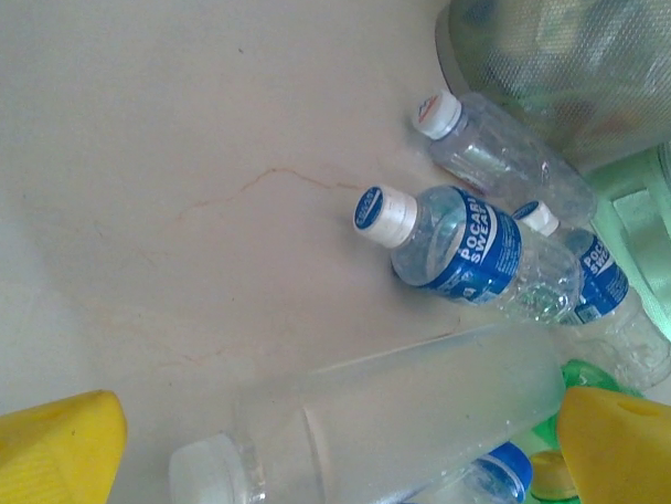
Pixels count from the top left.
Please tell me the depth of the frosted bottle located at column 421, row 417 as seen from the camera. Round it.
7 in.
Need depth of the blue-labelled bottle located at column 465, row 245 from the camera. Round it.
It's about 9 in away.
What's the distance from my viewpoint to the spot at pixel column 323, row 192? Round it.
The spot at pixel column 323, row 192 sits about 10 in away.
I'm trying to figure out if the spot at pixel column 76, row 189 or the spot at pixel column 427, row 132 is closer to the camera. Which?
The spot at pixel column 76, row 189 is nearer the lens.
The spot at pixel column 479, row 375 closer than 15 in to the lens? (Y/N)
Y
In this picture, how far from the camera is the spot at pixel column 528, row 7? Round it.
I'd say 13 in.
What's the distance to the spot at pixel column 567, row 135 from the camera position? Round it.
The spot at pixel column 567, row 135 sits about 14 in away.
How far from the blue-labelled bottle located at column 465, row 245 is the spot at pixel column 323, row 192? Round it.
My estimate is 3 in.
